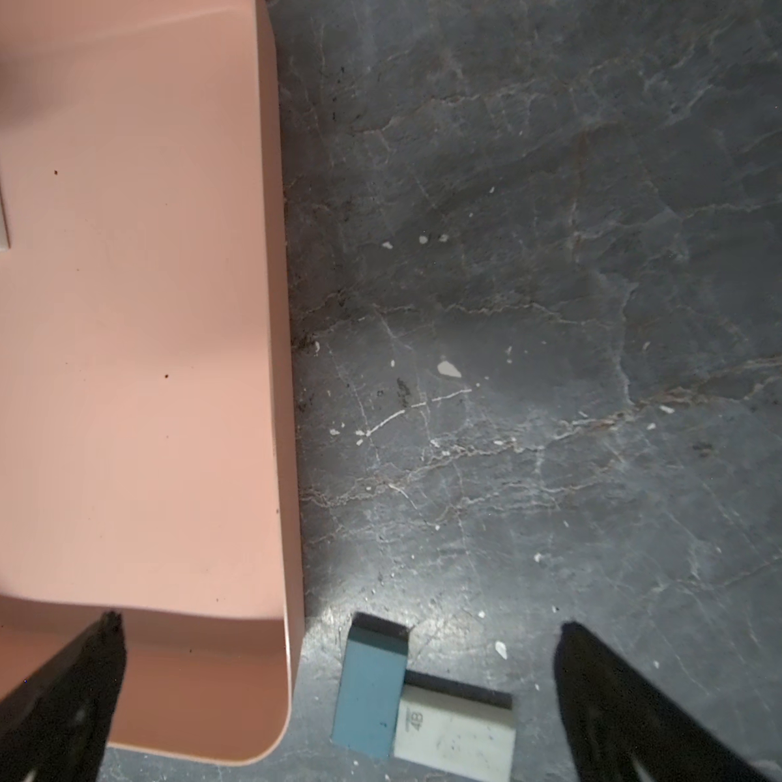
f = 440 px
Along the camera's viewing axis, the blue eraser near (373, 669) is eighteen centimetres out.
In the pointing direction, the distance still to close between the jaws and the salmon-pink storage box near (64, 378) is twelve centimetres.
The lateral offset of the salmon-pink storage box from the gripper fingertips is thirteen centimetres left.
